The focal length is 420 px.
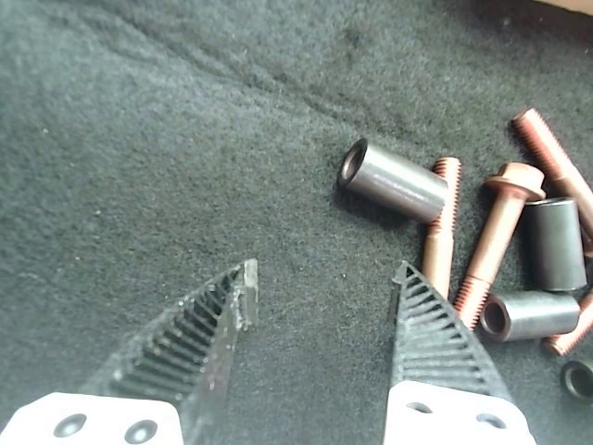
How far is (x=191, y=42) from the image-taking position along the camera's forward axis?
0.137 metres

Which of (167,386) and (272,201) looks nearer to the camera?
(167,386)

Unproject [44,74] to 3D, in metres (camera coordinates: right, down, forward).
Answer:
(-0.074, -0.043, 0.127)

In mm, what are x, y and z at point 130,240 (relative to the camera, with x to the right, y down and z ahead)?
(-50, 7, 132)

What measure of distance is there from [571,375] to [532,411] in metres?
0.023

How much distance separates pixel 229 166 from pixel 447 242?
0.081 m

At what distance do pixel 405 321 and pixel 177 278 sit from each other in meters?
0.073

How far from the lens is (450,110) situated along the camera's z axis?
0.531ft

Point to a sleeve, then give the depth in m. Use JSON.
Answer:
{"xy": [394, 179], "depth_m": 0.138}

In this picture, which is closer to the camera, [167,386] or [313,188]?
[167,386]

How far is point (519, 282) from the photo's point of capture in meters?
0.165

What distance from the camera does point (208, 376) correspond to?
0.096m

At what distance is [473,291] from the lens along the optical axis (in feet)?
0.495

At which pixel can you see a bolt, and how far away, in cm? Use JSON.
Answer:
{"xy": [444, 233], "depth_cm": 14.9}

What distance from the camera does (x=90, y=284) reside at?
130 millimetres

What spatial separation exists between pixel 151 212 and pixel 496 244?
0.392 ft

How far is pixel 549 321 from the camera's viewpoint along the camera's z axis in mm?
148

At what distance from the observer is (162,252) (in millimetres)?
134
